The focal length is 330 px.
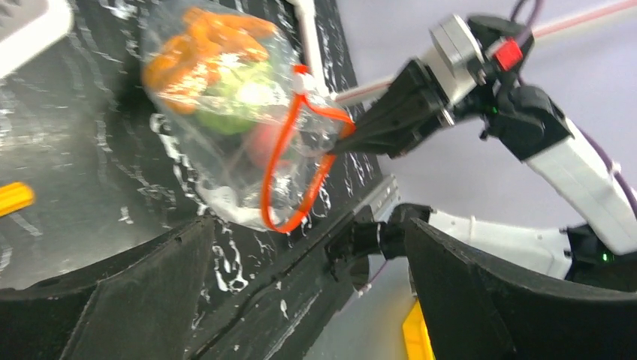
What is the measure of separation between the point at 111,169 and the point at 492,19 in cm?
39.3

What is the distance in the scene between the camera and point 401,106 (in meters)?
0.331

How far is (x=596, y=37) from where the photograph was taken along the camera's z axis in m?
0.576

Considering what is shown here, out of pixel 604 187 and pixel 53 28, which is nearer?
pixel 53 28

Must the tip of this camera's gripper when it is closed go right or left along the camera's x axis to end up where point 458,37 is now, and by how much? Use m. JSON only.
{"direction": "right", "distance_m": 0.125}

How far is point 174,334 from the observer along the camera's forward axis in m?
0.109

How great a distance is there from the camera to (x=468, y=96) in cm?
36.0

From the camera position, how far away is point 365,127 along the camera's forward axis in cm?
35.0

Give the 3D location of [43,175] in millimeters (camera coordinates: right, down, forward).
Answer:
(-200, -5, 238)

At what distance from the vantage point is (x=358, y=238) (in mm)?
591

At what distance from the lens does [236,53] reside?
274 millimetres

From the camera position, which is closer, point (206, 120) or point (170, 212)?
point (206, 120)

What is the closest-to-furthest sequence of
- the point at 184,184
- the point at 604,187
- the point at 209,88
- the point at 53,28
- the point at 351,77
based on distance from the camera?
the point at 53,28 < the point at 209,88 < the point at 184,184 < the point at 604,187 < the point at 351,77

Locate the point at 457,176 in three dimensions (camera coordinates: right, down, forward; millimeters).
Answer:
(347, -16, 778)

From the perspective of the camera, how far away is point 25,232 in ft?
0.741

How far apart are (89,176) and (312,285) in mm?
342

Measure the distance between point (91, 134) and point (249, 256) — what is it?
214 mm

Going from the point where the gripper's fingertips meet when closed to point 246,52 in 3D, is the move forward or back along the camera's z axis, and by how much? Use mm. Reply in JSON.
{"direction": "forward", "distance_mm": 128}

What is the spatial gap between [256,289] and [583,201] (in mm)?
415

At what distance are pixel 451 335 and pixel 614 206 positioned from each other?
42.3 cm

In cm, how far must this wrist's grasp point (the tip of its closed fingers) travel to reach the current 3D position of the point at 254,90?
16.3

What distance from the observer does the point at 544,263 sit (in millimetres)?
451

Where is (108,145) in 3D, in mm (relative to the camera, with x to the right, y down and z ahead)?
(-178, -33, 280)

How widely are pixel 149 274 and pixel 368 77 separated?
788 millimetres

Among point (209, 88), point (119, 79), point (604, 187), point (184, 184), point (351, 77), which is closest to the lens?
point (209, 88)

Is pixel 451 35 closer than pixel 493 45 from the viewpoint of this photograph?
Yes

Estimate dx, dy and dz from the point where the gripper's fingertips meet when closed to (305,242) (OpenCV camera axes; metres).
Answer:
(-0.009, 0.074, 0.353)
